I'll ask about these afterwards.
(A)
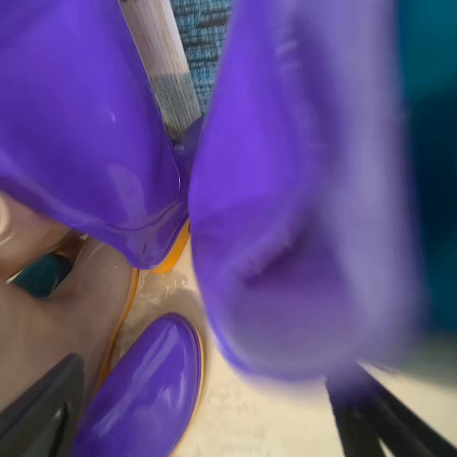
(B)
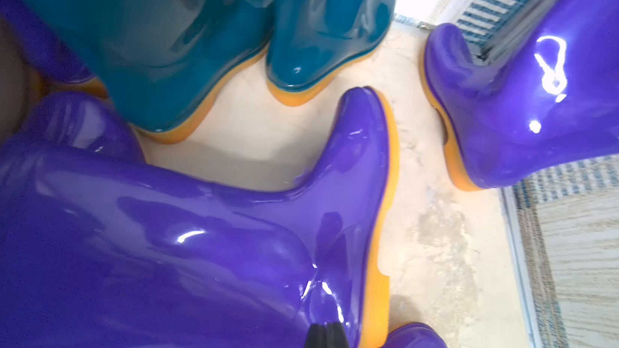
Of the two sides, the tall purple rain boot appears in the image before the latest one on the left.
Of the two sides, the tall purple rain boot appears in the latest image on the right.
